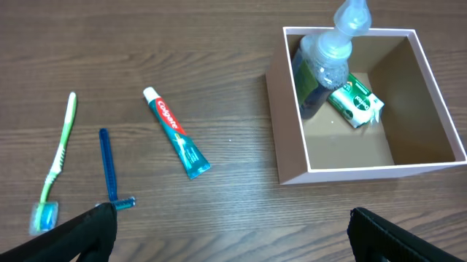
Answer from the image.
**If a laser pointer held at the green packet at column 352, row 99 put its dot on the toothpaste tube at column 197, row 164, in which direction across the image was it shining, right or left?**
Left

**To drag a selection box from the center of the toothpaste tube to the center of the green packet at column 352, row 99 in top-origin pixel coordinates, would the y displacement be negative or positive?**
Negative

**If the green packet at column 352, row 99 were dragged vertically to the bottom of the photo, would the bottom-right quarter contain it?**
Yes

